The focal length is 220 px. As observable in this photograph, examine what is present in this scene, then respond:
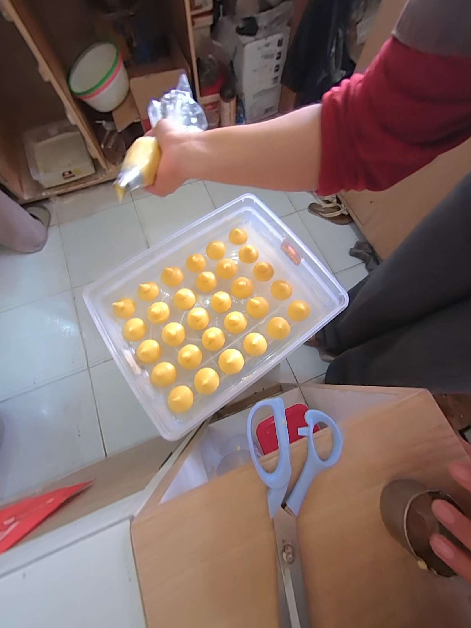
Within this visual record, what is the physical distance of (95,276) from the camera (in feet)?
3.433

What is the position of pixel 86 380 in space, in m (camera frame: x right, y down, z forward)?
(-0.596, 0.268, 0.866)

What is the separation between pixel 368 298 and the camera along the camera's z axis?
0.575 metres

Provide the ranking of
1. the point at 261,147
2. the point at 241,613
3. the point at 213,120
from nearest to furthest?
the point at 241,613 < the point at 261,147 < the point at 213,120

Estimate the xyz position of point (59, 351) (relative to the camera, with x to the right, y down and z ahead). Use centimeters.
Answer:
(-72.9, 15.3, 89.2)

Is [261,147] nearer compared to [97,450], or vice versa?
[261,147]

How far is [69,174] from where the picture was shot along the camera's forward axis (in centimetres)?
104.7

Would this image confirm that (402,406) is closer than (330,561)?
No

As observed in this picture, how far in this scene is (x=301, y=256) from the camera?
39.9 cm

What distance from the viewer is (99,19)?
888 millimetres

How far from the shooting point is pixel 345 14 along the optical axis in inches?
35.65

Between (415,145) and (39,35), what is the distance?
149.8 cm

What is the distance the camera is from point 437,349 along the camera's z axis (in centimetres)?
44.3

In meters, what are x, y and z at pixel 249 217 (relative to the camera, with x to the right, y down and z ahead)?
(0.030, -0.207, 0.466)

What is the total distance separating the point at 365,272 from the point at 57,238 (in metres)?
1.534

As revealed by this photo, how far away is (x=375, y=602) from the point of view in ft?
0.559

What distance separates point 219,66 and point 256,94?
0.205 meters

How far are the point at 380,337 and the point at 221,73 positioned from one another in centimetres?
139.5

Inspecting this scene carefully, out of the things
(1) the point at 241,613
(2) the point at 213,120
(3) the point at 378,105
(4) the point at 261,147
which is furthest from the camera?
(2) the point at 213,120

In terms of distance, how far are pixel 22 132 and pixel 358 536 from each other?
173.2cm

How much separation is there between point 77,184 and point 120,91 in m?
0.457

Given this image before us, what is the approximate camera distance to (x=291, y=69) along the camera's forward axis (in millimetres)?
1039

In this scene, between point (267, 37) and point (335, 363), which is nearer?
point (335, 363)
